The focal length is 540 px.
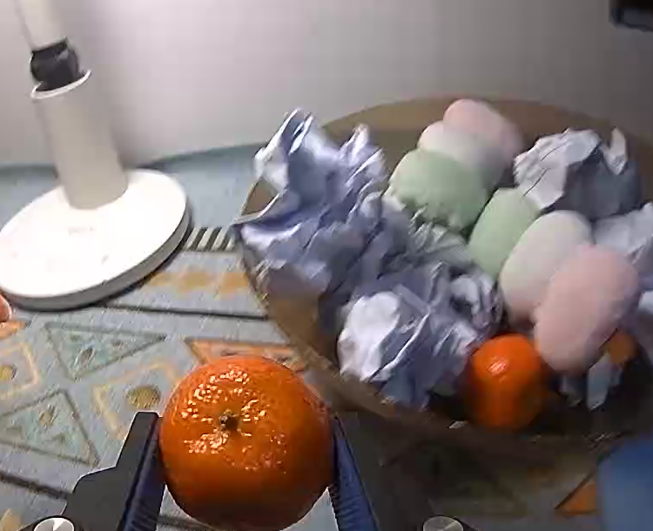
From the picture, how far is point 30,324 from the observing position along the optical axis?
31.1 centimetres

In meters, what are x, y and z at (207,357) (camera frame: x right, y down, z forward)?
(-0.064, 0.050, 0.285)

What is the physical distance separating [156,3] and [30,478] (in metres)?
0.338

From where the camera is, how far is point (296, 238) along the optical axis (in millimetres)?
212

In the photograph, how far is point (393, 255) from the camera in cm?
25.4

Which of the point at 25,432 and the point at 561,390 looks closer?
the point at 561,390

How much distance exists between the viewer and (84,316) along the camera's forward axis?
1.034 feet

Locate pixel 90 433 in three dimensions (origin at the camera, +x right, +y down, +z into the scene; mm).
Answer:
(-119, 87, 246)

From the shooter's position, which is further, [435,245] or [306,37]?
[306,37]

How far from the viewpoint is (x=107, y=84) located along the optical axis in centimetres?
40.4

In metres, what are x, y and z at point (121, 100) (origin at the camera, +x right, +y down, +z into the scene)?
(-0.168, -0.142, 0.414)

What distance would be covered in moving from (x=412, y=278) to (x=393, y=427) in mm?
73

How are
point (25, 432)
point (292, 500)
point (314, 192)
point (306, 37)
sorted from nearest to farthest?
point (292, 500), point (314, 192), point (25, 432), point (306, 37)

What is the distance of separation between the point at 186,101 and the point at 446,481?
0.339m

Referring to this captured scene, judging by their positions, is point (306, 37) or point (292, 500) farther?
point (306, 37)

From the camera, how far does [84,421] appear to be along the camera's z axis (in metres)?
0.251

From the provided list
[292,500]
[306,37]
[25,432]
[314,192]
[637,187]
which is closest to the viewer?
[292,500]

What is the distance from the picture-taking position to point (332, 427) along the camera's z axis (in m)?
0.113

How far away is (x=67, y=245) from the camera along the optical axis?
1.152 ft

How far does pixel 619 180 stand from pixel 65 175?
0.371 m

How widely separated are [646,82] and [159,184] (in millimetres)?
391

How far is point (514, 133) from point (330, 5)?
15.5 cm

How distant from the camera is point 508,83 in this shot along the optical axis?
366 mm
